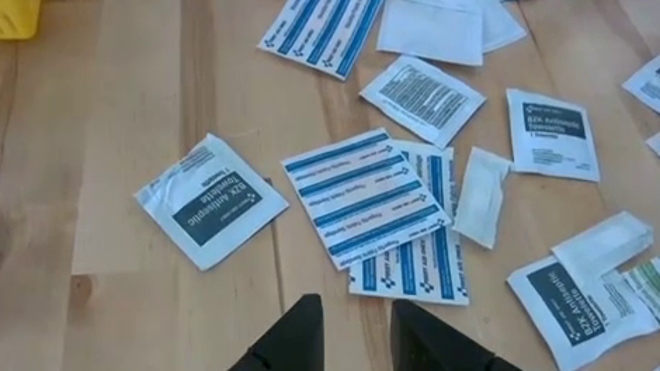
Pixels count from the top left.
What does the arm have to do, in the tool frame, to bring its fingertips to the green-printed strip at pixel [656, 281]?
right: 15.2 cm, down: 3.9 cm, forward: 10.2 cm

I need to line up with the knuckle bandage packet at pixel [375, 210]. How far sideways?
right: 1.5 cm

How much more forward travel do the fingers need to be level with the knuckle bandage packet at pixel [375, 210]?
11.2 cm

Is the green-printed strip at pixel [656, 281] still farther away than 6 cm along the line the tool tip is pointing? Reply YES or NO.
YES

